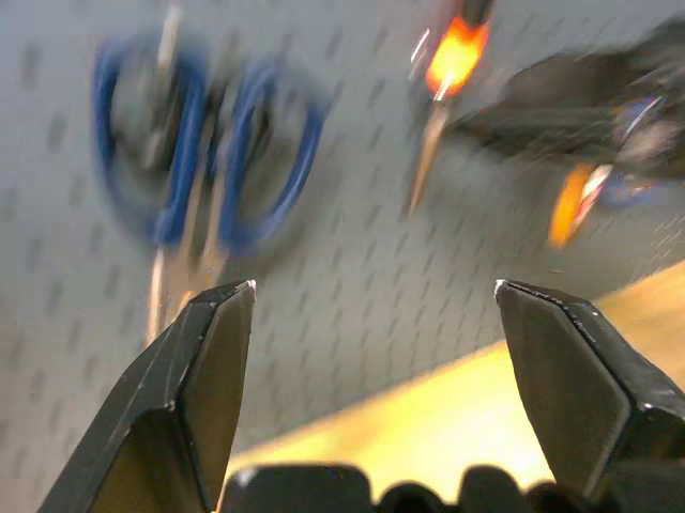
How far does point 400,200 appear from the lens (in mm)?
259

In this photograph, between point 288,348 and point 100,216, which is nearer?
point 100,216

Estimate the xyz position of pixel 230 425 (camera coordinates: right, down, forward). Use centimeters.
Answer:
(-2.2, 3.3, 8.3)

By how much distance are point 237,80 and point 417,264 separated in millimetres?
173

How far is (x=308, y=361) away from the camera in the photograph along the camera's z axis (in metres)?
0.296

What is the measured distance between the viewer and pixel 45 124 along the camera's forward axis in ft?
0.517

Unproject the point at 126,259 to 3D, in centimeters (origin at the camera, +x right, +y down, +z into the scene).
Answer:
(-10.2, 0.0, 19.9)

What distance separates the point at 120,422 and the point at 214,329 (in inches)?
0.84

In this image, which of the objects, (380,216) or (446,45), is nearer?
(446,45)

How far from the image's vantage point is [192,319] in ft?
0.256

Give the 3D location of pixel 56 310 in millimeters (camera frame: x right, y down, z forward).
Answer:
(-136, 25, 199)

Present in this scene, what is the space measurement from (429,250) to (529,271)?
13.0cm

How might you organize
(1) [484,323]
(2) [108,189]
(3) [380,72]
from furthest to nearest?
(1) [484,323]
(3) [380,72]
(2) [108,189]

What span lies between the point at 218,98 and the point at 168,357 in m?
0.137

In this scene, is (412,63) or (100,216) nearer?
(100,216)

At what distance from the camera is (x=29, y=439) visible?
232 millimetres

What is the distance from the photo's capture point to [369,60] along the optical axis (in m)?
0.205

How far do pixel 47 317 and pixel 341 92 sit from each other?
0.586ft

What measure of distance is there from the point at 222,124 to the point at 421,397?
0.278 m

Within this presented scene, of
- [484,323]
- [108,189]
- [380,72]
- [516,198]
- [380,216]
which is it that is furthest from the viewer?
[484,323]

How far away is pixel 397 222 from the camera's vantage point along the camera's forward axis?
0.877 feet

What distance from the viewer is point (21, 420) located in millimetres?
223

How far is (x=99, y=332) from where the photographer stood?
0.703ft
